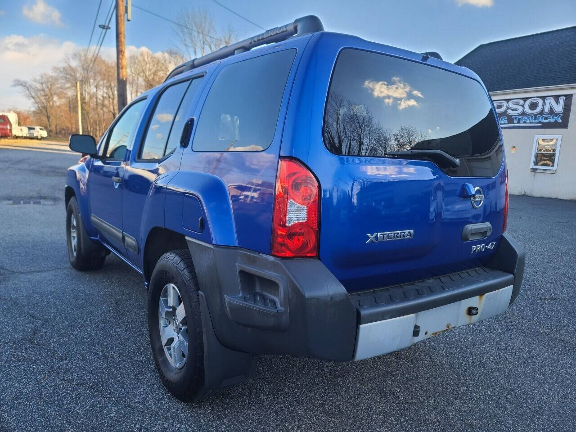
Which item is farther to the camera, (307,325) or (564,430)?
(564,430)

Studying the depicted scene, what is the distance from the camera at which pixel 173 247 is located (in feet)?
8.78

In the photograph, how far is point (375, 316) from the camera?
1845 millimetres

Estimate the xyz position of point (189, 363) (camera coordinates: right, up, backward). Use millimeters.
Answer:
(-512, -770, -2164)

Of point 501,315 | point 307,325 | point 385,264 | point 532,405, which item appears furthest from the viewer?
point 501,315

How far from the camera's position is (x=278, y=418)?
226 cm

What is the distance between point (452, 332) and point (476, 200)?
1546mm

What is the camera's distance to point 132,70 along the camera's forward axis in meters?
43.0

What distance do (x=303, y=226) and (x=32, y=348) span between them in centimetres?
232

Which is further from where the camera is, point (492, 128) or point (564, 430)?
point (492, 128)

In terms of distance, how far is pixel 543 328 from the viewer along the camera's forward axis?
3.63 m

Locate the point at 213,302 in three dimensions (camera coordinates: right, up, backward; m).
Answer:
(-0.36, -0.42, -2.02)

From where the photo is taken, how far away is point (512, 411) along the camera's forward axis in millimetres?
2406

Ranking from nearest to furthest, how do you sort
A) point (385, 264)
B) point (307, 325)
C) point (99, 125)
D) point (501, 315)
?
point (307, 325), point (385, 264), point (501, 315), point (99, 125)

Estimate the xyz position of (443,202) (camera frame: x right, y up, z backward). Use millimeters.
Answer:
(834, 71, -2227)

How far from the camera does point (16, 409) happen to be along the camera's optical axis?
2.24 meters

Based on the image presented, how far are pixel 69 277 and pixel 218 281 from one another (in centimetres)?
323

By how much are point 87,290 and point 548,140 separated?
56.7 ft

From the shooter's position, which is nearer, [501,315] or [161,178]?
[161,178]

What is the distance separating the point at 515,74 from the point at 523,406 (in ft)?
61.6

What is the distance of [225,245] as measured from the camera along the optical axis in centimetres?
197

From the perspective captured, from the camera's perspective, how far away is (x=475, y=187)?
2395mm

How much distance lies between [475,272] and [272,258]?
1.45 metres
